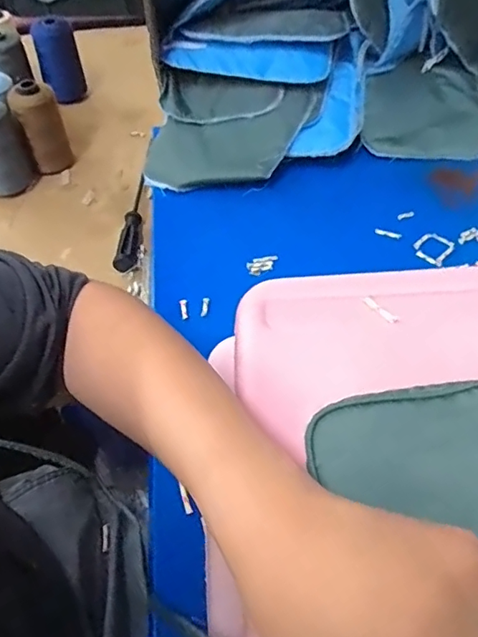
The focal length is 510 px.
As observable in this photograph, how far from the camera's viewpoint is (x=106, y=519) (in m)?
0.496

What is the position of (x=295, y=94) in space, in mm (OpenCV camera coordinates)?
(74, -295, 671)

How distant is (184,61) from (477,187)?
406 mm

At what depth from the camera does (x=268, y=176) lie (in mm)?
634

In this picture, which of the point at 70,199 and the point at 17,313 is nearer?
the point at 17,313

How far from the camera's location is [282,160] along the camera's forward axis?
655 mm

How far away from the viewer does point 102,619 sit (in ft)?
1.472

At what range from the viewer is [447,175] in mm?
674

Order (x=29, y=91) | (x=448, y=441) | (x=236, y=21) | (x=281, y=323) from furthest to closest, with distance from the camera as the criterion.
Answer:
1. (x=236, y=21)
2. (x=29, y=91)
3. (x=281, y=323)
4. (x=448, y=441)

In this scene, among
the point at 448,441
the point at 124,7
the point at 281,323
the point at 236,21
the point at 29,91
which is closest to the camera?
the point at 448,441

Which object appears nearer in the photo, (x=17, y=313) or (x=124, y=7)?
(x=17, y=313)

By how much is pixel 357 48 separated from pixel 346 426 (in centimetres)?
57.3

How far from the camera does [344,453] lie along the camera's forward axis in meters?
0.294

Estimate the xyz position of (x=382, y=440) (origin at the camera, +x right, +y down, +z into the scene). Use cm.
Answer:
(8.2, 7.0, 29.7)

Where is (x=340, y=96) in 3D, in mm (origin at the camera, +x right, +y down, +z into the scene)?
(133, -293, 674)

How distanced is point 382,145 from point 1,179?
50.4 cm

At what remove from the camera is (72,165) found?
0.708 meters

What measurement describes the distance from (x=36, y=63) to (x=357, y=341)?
702mm

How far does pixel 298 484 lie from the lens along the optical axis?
23.0 centimetres

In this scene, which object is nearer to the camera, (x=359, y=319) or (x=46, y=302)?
(x=46, y=302)

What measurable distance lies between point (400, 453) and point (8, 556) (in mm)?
372

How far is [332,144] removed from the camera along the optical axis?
657mm

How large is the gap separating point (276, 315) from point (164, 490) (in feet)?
0.595
